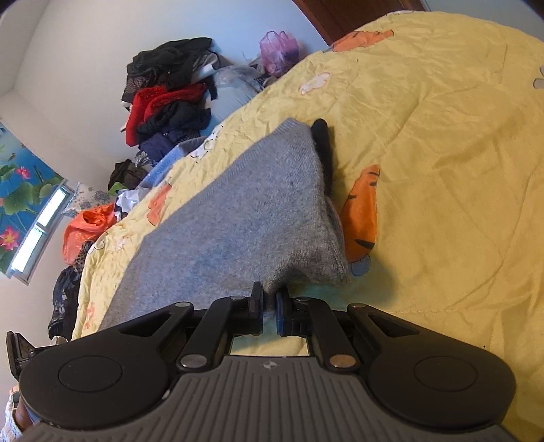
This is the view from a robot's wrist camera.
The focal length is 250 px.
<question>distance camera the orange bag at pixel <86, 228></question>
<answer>about 887 mm</answer>
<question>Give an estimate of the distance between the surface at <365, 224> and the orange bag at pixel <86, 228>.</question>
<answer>about 1118 mm</answer>
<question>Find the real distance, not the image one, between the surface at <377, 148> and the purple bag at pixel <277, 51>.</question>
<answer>about 1763 mm</answer>
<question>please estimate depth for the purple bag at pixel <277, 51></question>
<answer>about 1499 mm</answer>
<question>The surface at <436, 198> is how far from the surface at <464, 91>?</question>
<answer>about 134 mm</answer>
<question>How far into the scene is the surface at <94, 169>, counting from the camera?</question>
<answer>about 2343 mm</answer>
